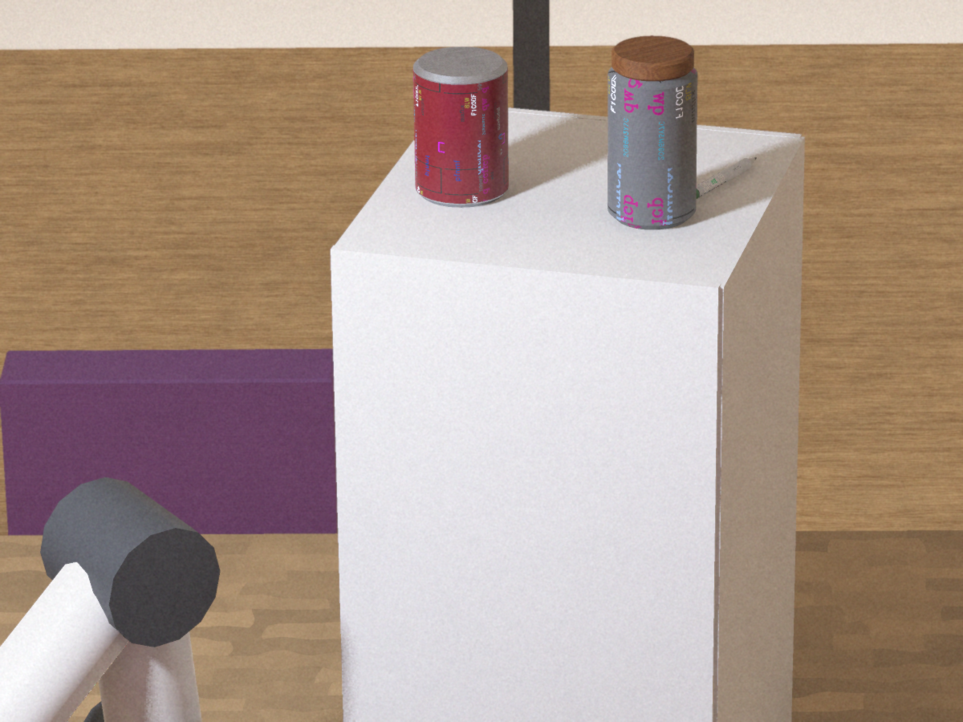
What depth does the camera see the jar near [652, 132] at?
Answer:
336 centimeters
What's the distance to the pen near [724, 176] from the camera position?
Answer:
348 centimeters
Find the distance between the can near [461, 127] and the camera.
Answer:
341 centimeters
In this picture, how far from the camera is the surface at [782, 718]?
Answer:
376 centimeters
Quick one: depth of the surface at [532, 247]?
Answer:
337 centimeters
